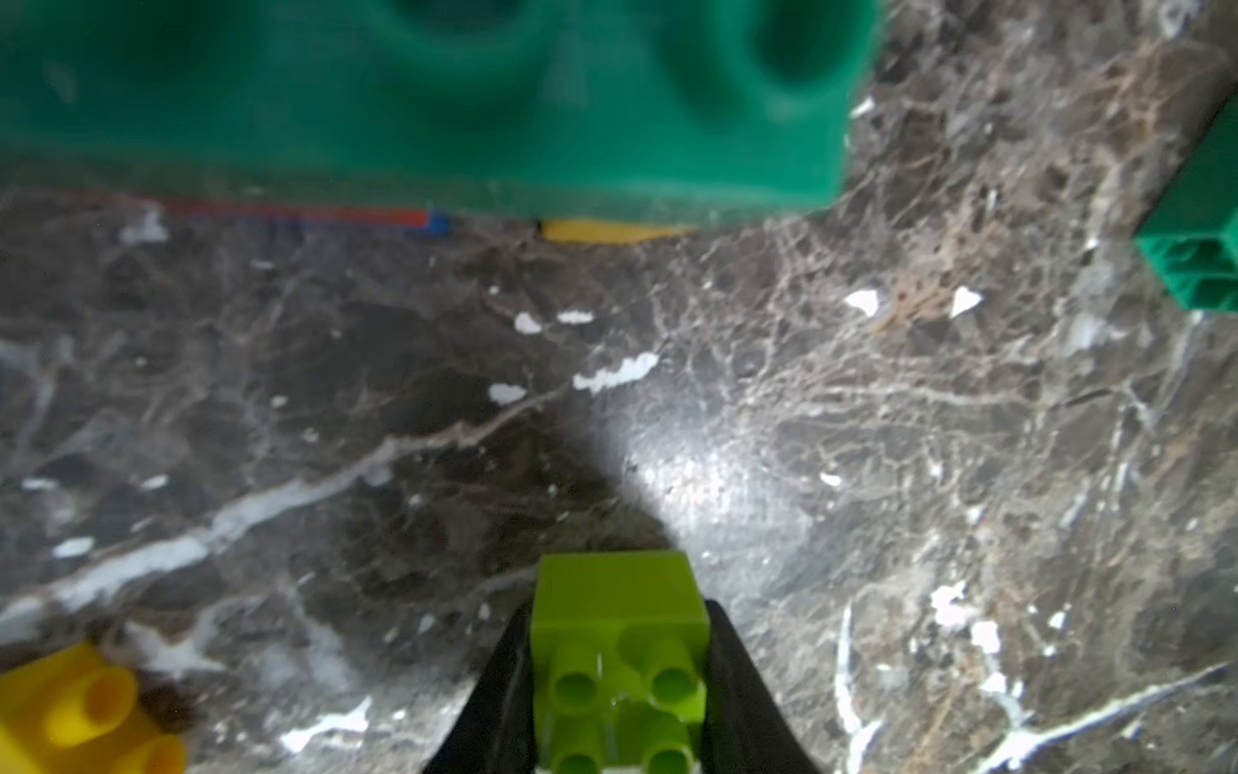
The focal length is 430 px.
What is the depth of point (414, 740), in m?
0.097
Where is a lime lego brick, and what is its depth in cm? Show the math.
Pixel: (621, 619)
Edge pixels: (533, 662), (704, 662)
Size in the image = 704 - 533 = 171 px
True size: about 3.1 cm
Depth = focal length * true size / size in the image = 430 * 3.1 / 171 = 7.8 cm
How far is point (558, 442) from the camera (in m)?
0.089
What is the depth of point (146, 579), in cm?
7.8
